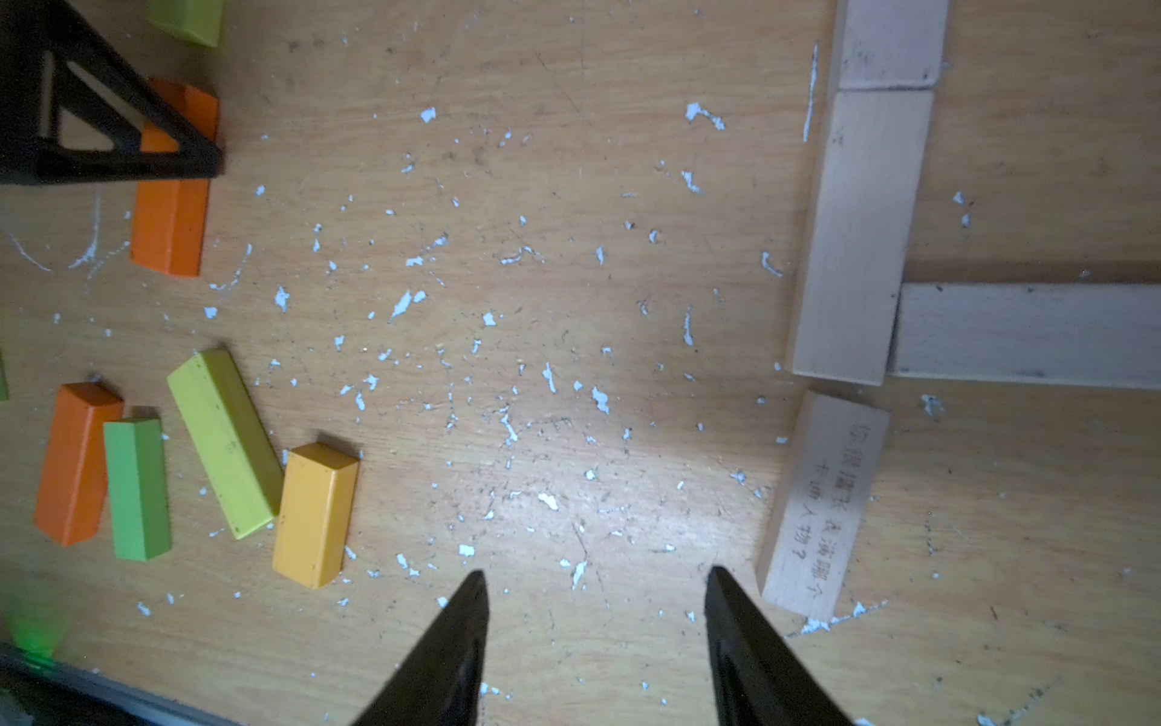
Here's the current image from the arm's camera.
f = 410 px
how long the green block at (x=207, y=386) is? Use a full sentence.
The longest side of the green block at (x=207, y=386) is approximately 3.5 in.
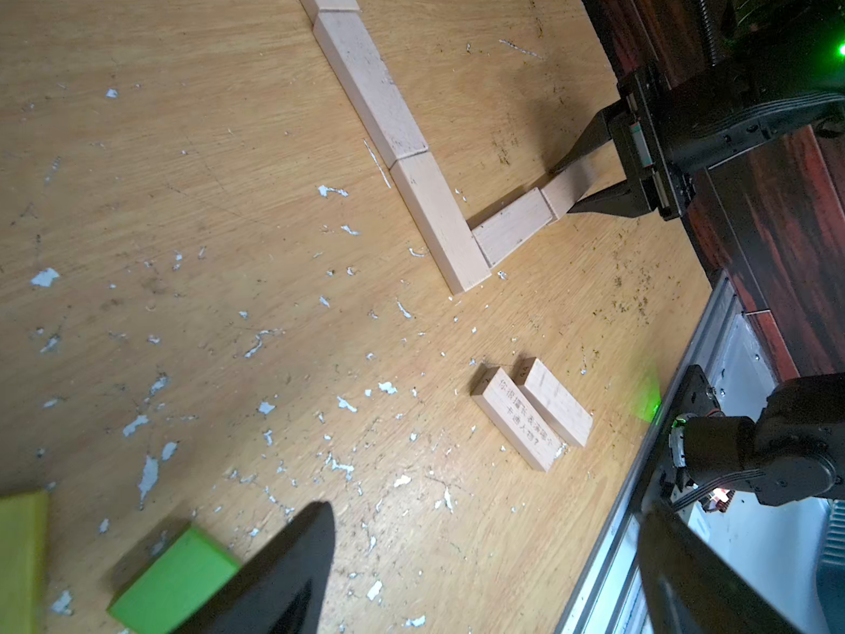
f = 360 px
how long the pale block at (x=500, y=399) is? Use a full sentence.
The longest side of the pale block at (x=500, y=399) is approximately 3.1 in.
